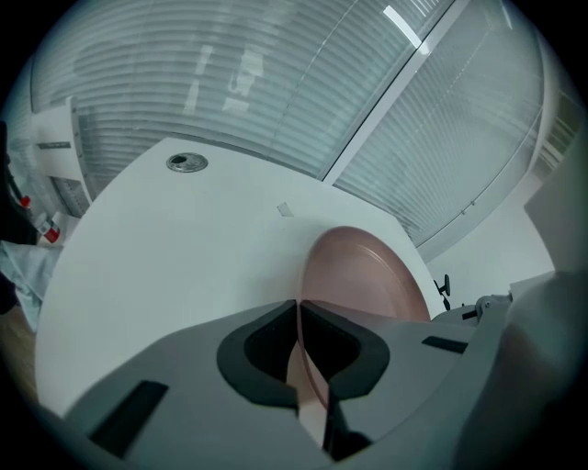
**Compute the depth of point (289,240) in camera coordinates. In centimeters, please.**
Around 17.6 cm.

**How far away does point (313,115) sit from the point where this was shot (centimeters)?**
24.5 cm or so.

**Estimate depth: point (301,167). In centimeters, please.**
Somewhere near 34.2 cm.

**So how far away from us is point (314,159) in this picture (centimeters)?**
Roughly 32.9 cm from the viewpoint.

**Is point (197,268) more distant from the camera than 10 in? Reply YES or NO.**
NO

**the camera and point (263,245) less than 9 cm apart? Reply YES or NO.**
NO

